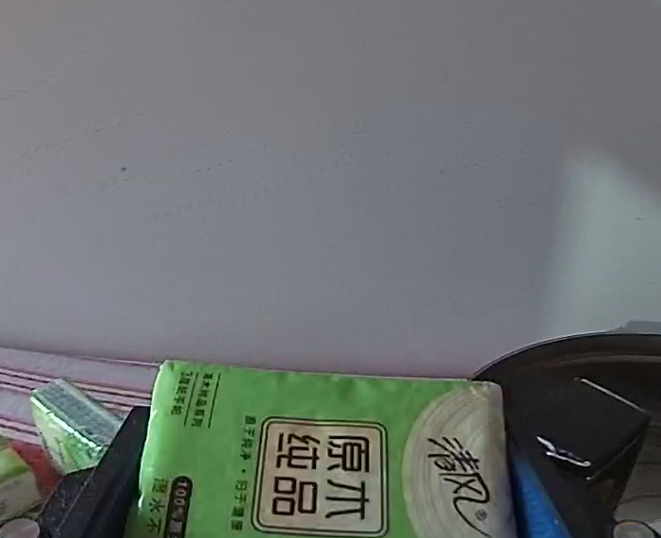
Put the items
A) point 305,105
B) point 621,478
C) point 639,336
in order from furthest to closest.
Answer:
point 305,105 → point 639,336 → point 621,478

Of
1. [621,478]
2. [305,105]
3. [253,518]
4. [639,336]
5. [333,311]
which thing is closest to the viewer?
[253,518]

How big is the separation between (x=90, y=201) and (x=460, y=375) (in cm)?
28.2

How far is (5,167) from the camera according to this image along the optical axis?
364 mm

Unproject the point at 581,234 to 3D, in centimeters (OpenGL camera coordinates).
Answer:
(16.3, 2.2, -35.1)

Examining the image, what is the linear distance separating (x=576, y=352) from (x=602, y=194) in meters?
0.11

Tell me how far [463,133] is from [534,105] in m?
0.05

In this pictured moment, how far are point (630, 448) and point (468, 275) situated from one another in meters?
0.17

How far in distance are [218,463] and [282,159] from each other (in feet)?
0.91

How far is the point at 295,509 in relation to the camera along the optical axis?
8.5 centimetres

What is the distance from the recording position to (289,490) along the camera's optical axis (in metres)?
0.09

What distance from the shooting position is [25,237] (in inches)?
15.05

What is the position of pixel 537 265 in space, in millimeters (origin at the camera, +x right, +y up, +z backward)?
(134, 2, -360)

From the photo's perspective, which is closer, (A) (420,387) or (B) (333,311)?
(A) (420,387)

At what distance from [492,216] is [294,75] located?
149 millimetres

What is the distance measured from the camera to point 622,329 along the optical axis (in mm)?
372

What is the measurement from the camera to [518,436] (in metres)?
0.10

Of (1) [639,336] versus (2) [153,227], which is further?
(2) [153,227]

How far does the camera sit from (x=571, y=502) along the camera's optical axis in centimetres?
8.1

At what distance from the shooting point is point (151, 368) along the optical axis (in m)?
0.40

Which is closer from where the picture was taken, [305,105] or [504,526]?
[504,526]

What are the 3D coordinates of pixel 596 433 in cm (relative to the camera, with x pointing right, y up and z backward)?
(11.6, -7.2, -22.6)

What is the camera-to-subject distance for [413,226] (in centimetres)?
35.8
